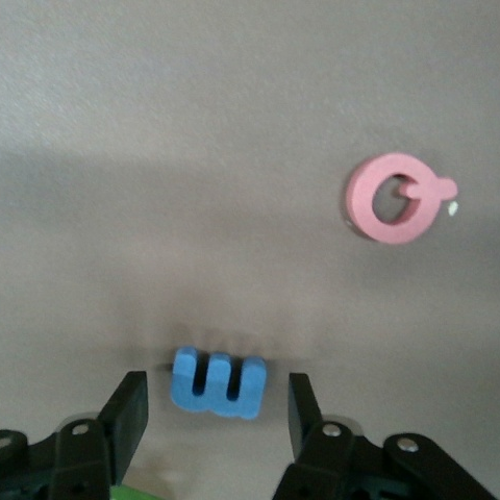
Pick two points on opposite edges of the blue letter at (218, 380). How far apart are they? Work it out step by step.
Real span ≈ 2.2 cm
Edges: (214, 411), (222, 355)
Apparent span = sqrt((222 - 214)^2 + (411 - 355)^2) = 57 px
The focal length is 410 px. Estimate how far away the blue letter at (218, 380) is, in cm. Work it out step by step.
Distance = focal length * real span / apparent span = 410 * 2.2 / 57 = 15.8 cm
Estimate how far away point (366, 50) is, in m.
0.140
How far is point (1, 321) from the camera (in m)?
0.155
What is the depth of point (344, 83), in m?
0.142
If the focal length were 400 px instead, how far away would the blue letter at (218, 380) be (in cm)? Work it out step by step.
Distance = focal length * real span / apparent span = 400 * 2.2 / 57 = 15.4 cm
